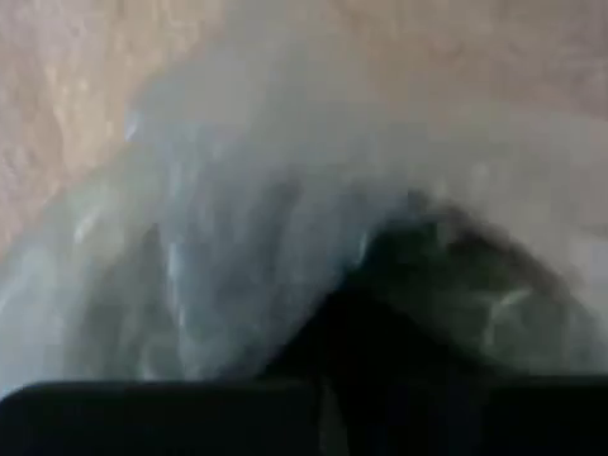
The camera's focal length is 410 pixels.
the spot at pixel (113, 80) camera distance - 15 centimeters
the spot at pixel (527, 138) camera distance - 12 centimeters
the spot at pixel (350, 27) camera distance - 13 centimeters
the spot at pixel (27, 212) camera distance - 16 centimeters
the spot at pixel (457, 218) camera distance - 13 centimeters
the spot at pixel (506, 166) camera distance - 13 centimeters
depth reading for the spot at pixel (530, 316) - 12 centimeters
